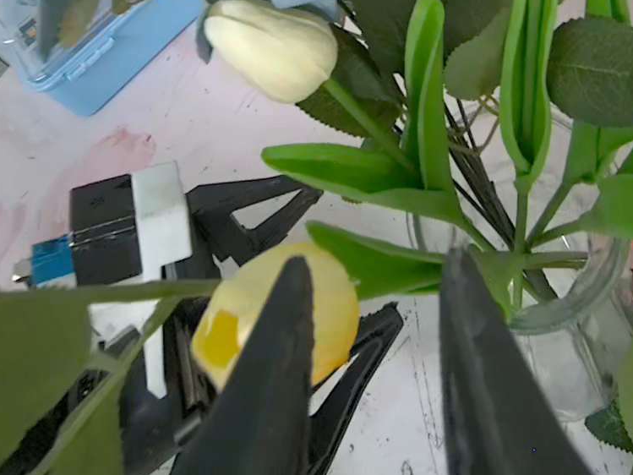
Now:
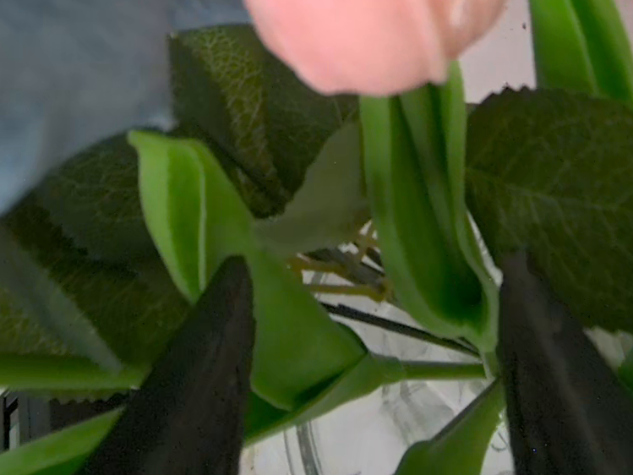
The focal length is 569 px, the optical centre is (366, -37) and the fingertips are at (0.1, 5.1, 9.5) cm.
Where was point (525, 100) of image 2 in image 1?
[578, 23]
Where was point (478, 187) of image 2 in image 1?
[551, 66]
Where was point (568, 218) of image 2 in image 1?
[587, 79]
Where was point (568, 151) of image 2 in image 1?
[595, 45]
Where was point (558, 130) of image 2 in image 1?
[592, 36]
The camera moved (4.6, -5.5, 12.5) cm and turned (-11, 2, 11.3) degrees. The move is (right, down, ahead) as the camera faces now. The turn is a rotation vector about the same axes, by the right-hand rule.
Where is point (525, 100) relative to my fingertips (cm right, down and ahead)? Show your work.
Same point in image 1: (578, 23)
Lens distortion: small
Without the rotation = (578, 23) rotated by (11, -2, -11.3) degrees = (554, -126)
Parallax in y = -126 - 100 = -226 px
Pixels from centre = -126 - (-37) = -89 px
Depth = (focal length · move down - pixels from centre · move ahead) / parallax = (569 · (-5.5) - (-89) · 12.5) / (-226) = (-3129.5 - (-1112.5)) / (-226) = -2017 / (-226) = 8.9 cm
Right of the camera ≈ 2.5 cm
Down from the camera ≈ 2.0 cm
Offset = (right, down, depth) - fingertips = (2.5, 2.0, 8.9) - (0.1, 5.1, 9.5) = (2.4, -3.1, -0.6) cm
Between the fingers? no
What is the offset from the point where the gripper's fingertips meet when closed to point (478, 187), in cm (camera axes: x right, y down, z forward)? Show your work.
Same point in image 1: (551, 66)
Lens distortion: small
Without the rotation = (551, 66) rotated by (11, -2, -11.3) degrees = (533, -80)
Parallax in y = -80 - 187 = -267 px
Pixels from centre = -80 - (-37) = -43 px
Depth = (focal length · move down - pixels from centre · move ahead) / parallax = (569 · (-5.5) - (-43) · 12.5) / (-267) = (-3129.5 - (-537.5)) / (-267) = -2592 / (-267) = 9.7 cm
Right of the camera ≈ 1.9 cm
Down from the camera ≈ 3.6 cm
Offset = (right, down, depth) - fingertips = (1.9, 3.6, 9.7) - (0.1, 5.1, 9.5) = (1.8, -1.5, 0.2) cm
Between the fingers? maybe
